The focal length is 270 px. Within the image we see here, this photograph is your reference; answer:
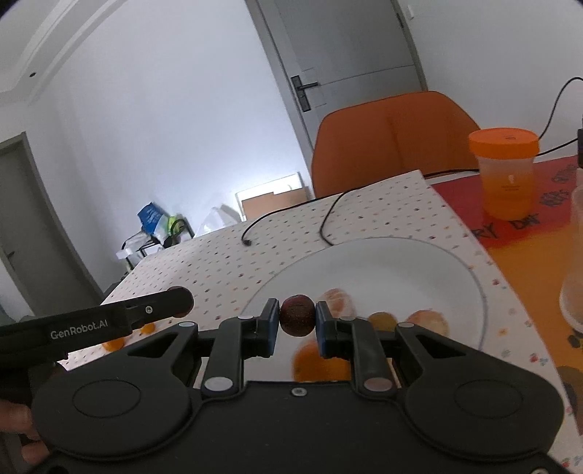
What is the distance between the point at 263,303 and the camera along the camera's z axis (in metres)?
0.259

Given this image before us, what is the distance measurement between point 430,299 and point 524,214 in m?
0.207

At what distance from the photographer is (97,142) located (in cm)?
169.7

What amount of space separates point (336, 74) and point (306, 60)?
0.668 feet

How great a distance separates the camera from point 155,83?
1.476 metres

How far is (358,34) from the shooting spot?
1.242 meters

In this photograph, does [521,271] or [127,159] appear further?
[127,159]

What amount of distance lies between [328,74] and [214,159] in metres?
0.923

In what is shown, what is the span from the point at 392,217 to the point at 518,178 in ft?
0.639

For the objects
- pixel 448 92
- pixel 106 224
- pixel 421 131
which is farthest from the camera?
pixel 106 224

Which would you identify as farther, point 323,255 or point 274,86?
point 274,86

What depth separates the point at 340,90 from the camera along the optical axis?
4.686 feet

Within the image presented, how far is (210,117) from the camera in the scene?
1.591 meters

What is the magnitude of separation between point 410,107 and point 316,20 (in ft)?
3.754

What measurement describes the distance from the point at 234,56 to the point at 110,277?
2386 millimetres

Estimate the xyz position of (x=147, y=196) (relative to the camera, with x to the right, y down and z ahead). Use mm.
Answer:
(-1215, -360, 1909)

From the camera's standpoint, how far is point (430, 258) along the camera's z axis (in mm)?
230

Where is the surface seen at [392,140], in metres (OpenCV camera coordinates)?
(0.247, -0.267, 0.656)

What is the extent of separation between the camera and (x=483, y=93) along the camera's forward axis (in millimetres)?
789

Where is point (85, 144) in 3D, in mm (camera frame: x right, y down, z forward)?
(-1859, -846, 1699)

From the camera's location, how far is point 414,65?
1.287m

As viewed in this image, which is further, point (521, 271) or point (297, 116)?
point (297, 116)

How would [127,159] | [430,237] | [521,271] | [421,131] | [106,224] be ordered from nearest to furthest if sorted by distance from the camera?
[521,271], [430,237], [421,131], [127,159], [106,224]
